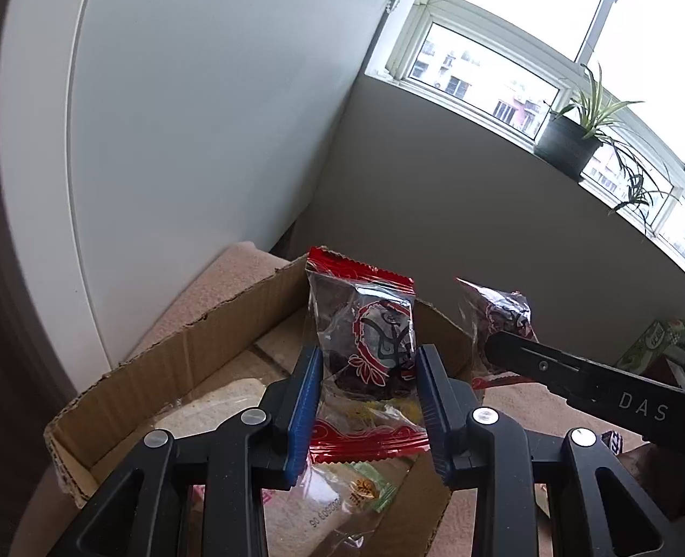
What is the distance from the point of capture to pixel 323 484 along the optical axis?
14.8cm

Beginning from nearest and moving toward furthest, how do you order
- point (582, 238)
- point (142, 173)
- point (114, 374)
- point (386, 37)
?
point (114, 374) → point (142, 173) → point (386, 37) → point (582, 238)

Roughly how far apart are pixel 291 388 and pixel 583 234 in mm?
826

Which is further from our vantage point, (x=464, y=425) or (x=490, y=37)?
(x=490, y=37)

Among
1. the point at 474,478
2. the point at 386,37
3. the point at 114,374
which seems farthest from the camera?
the point at 386,37

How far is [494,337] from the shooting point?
161 mm

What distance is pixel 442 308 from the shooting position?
32.90 inches

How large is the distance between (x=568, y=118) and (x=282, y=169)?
1.991 ft

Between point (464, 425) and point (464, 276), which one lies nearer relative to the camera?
point (464, 425)

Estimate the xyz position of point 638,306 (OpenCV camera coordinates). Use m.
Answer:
(0.880, 0.093, 0.699)

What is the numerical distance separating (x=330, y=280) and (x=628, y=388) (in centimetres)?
12.1

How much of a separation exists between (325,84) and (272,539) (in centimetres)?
51.5

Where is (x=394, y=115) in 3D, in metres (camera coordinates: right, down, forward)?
(0.101, -0.334, 0.618)

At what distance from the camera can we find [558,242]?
0.674 m

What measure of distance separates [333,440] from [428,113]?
2.152 ft

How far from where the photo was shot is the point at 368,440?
0.103 metres

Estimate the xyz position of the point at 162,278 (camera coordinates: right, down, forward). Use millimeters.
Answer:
(-147, 1, 243)

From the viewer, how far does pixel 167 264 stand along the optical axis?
0.244 m

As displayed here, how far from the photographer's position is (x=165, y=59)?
0.131 m

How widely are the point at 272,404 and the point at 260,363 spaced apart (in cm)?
16.5

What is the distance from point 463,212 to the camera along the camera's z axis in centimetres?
69.3

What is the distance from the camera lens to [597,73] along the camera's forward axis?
0.939 metres

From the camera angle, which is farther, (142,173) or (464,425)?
(142,173)
